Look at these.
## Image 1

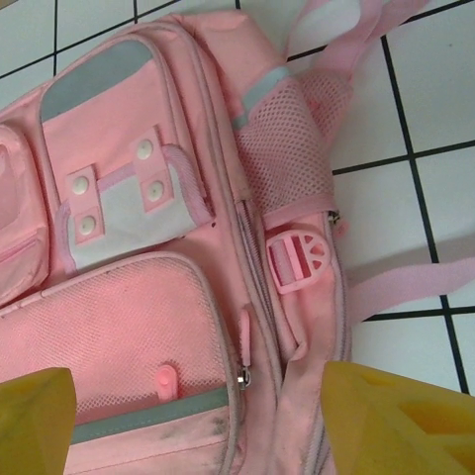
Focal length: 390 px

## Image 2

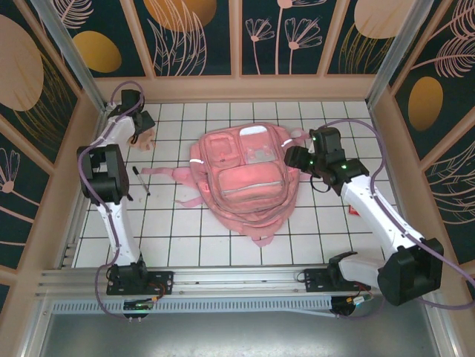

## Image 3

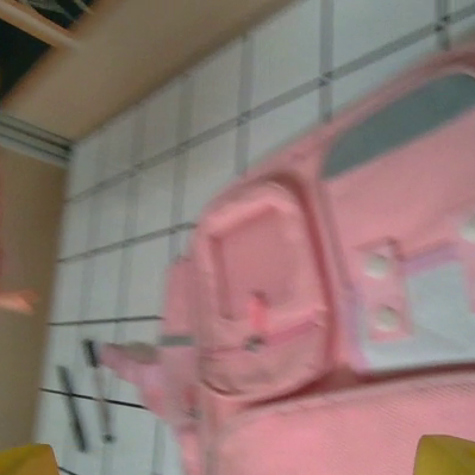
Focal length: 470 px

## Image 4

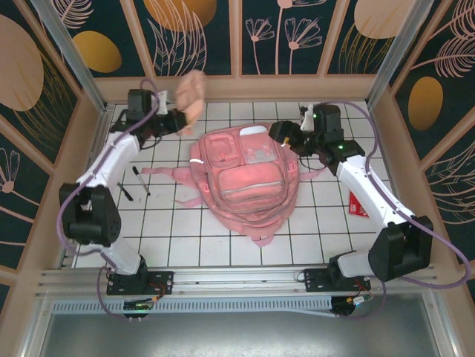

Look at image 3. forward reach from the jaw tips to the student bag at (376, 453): 11.6 centimeters
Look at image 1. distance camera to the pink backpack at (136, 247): 26.0 centimeters
